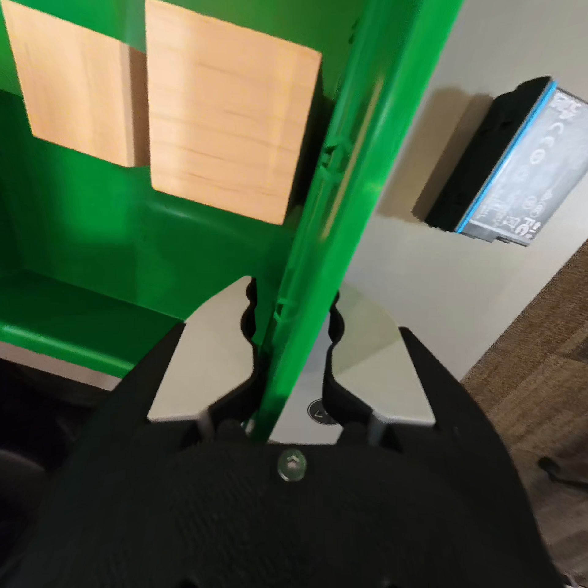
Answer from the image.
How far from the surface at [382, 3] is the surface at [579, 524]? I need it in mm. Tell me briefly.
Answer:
I'd say 2512 mm.
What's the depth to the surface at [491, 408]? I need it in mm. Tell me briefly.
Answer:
The depth is 1107 mm.
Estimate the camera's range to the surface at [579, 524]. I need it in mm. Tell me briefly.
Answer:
1407 mm, roughly.
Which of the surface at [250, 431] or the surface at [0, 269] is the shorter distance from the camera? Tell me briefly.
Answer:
The nearer one is the surface at [250, 431].
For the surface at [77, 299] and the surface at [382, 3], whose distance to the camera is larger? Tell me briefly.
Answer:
It's the surface at [77, 299].
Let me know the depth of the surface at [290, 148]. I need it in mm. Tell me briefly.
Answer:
I'd say 77 mm.
